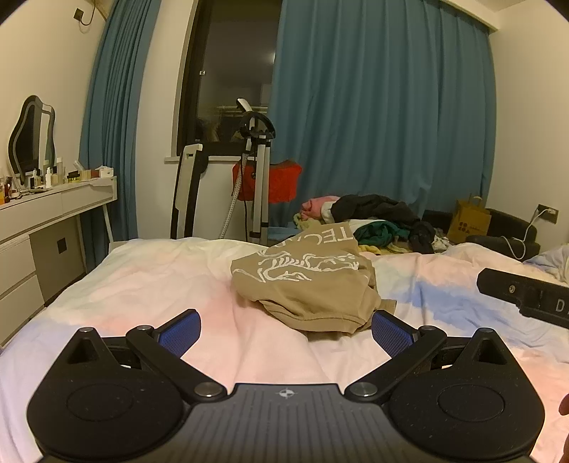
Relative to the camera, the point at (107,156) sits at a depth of 1.63 metres.
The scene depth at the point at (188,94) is 1.72 metres.
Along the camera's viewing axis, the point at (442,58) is 1.37 metres out.
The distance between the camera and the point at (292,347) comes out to 0.34 metres.
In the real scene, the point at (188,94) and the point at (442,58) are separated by 2.00 metres, point to point.
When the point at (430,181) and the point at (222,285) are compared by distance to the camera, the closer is the point at (222,285).
